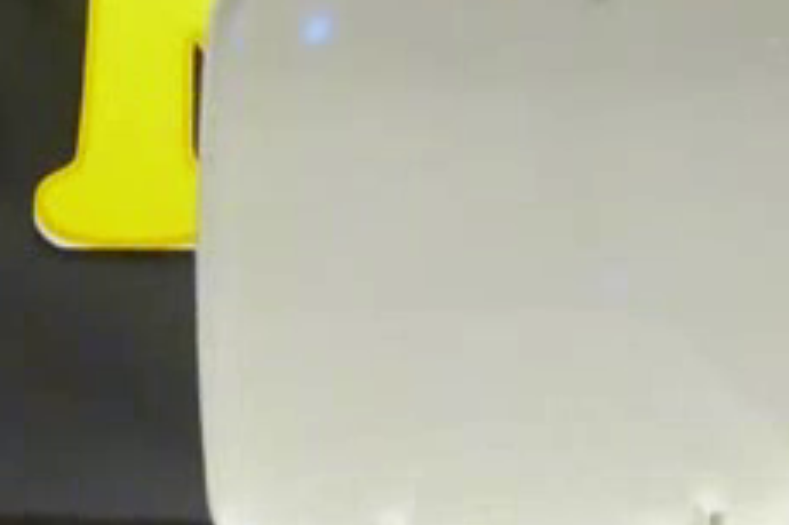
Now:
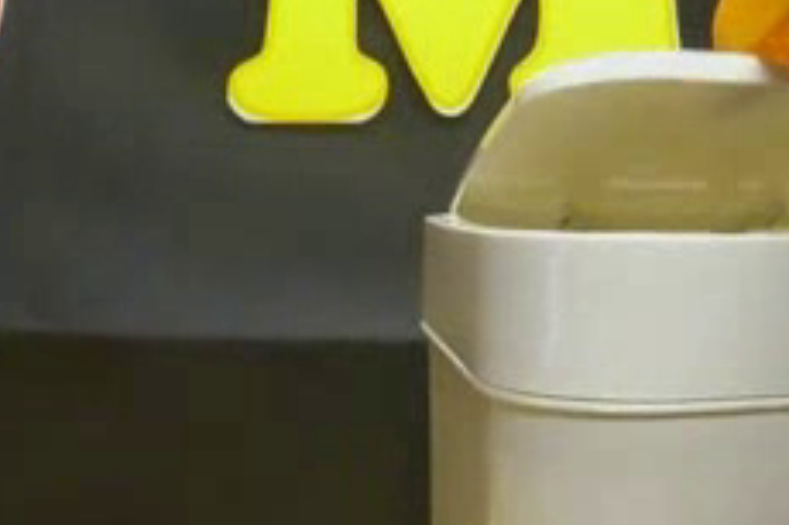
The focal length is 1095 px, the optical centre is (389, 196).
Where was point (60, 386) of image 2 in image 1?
out of view
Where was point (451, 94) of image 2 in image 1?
hidden
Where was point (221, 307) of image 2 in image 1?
[28, 477]
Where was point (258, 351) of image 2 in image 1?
out of view
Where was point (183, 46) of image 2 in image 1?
out of view
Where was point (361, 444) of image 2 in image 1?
out of view
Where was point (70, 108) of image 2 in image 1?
out of view
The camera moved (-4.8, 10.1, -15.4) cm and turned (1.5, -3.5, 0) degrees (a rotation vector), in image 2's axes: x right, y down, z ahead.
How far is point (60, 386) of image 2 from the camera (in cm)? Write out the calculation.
Match in image 1: out of view, so can't triangulate
Depth by eye ≈ 68.2 cm
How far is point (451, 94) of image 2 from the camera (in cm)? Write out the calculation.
Match in image 1: hidden, so can't triangulate
Depth by eye ≈ 74.4 cm
